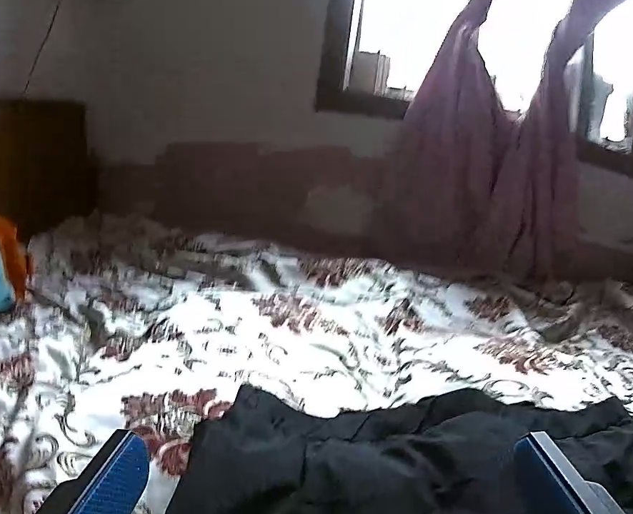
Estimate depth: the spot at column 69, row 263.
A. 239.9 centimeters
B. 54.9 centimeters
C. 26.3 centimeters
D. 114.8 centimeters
D
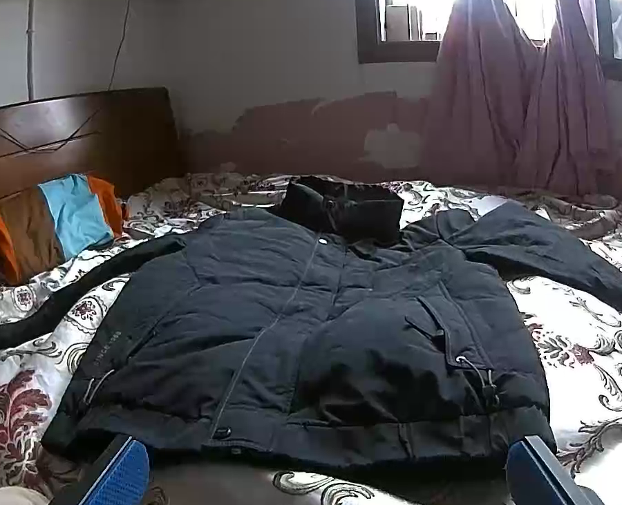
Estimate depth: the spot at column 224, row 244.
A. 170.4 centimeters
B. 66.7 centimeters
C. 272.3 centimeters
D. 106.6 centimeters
B
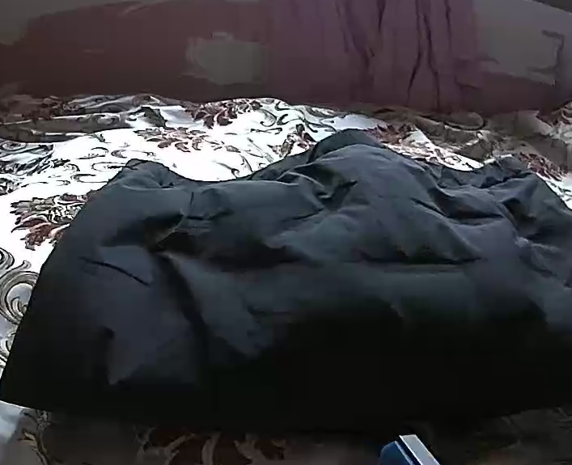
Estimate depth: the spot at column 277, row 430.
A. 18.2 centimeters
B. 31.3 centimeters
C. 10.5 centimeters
B
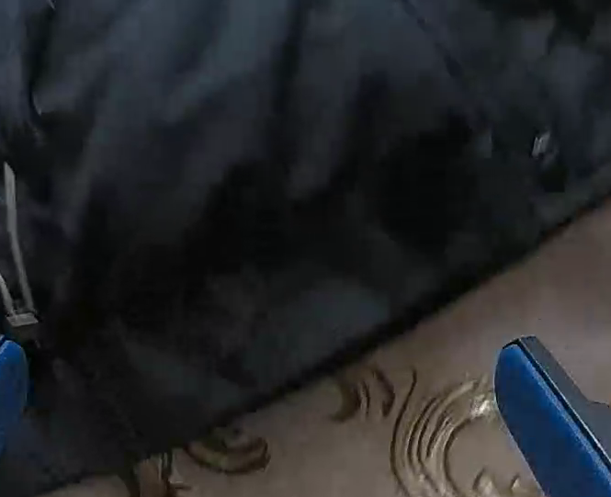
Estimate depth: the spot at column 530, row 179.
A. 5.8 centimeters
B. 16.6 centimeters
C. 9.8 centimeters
B
